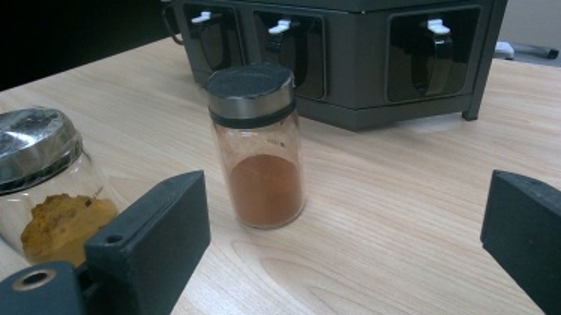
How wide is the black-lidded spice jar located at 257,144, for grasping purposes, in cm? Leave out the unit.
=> 6.3
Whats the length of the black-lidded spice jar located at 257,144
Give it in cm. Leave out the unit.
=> 13.5
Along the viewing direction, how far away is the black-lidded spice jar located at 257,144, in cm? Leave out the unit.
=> 23.6
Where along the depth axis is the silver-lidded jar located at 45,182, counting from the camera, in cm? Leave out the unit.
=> 19.5
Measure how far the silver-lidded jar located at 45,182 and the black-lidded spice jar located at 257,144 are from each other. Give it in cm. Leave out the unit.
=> 12.9
